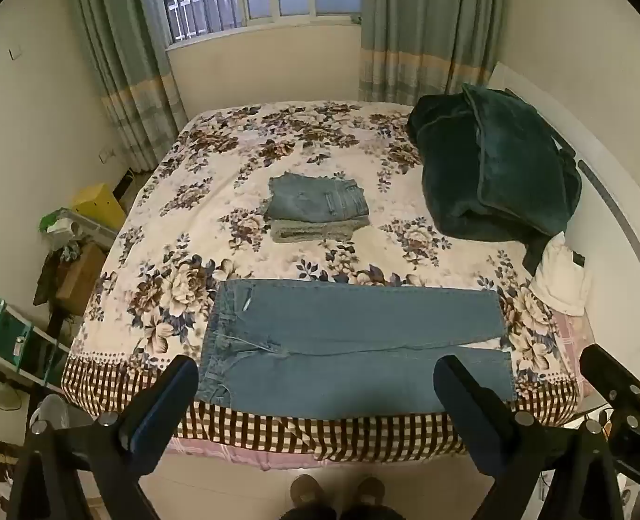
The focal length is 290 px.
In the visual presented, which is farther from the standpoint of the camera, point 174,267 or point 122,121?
point 122,121

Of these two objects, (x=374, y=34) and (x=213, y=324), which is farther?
(x=374, y=34)

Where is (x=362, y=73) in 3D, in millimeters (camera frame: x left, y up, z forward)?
(-279, 1208, 1561)

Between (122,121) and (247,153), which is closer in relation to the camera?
(247,153)

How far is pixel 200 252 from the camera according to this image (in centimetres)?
91.2

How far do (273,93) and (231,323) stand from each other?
1657 millimetres

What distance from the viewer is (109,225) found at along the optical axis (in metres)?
1.541

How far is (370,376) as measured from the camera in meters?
0.672

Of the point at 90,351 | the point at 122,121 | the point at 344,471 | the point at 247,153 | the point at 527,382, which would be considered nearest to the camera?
the point at 527,382

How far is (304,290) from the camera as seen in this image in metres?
0.826

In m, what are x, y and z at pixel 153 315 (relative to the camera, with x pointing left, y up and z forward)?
(0.518, -0.166, 0.776)

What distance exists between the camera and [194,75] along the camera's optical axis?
1.578m

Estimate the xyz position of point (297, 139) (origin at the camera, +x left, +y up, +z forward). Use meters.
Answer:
(0.107, 0.581, 1.303)

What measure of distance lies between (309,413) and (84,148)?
7.353ft

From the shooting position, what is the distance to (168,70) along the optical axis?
1451mm

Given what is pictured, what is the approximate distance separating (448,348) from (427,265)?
0.281 metres

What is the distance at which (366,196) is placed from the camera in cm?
107.2

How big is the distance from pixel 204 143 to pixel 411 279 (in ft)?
4.043

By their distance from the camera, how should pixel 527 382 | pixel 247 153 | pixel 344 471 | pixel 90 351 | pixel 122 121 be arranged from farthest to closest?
pixel 122 121, pixel 247 153, pixel 344 471, pixel 90 351, pixel 527 382

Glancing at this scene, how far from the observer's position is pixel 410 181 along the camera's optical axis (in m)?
1.118

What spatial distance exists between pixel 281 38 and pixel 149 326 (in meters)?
1.768

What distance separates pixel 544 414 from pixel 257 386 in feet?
2.699

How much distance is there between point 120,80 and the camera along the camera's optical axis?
1370mm
